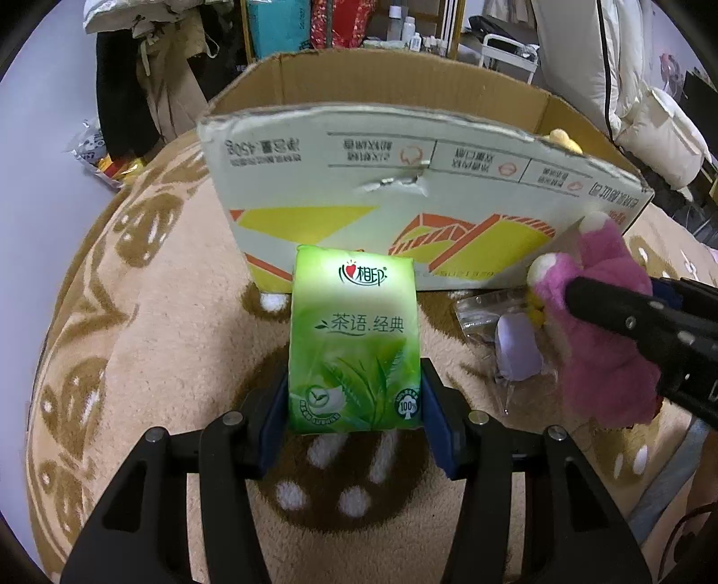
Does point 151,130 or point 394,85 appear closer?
point 394,85

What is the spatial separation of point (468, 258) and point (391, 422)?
0.09 metres

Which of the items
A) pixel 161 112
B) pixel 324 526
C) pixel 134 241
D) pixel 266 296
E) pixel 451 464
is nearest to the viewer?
pixel 451 464

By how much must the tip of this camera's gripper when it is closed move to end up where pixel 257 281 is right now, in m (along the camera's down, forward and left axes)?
(-0.041, 0.017, 0.054)

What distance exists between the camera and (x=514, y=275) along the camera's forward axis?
154 mm

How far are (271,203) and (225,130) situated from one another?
0.04m

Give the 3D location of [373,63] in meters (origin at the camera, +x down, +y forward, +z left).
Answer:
(-0.170, 0.152, -0.014)

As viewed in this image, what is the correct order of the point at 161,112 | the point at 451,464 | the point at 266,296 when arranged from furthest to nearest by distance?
the point at 161,112, the point at 266,296, the point at 451,464

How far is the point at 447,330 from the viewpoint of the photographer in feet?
0.53

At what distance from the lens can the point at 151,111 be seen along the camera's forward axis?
55.5 cm

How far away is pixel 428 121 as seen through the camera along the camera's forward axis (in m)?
0.07

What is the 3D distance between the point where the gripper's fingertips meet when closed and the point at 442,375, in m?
0.06

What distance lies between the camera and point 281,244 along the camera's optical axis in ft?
0.40

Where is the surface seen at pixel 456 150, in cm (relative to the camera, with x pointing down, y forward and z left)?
(-4.8, 8.1, -3.4)

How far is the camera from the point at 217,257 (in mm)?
180

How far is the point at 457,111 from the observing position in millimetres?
185

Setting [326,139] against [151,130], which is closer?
[326,139]

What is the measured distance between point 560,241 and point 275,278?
0.16 m

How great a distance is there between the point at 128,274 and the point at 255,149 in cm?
20.4

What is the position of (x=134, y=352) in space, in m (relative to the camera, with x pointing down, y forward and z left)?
(0.041, 0.143, 0.153)

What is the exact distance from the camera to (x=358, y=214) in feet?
0.35

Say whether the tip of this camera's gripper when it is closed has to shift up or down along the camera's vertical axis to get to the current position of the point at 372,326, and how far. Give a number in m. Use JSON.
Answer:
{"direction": "up", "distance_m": 0.022}

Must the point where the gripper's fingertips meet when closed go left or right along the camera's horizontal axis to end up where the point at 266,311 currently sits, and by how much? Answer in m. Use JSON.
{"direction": "left", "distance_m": 0.053}

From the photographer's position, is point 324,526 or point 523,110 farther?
point 523,110

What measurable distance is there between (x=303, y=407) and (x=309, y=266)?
5.3 cm

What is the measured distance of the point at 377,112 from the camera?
6.9 centimetres

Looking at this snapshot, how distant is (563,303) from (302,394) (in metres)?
0.12
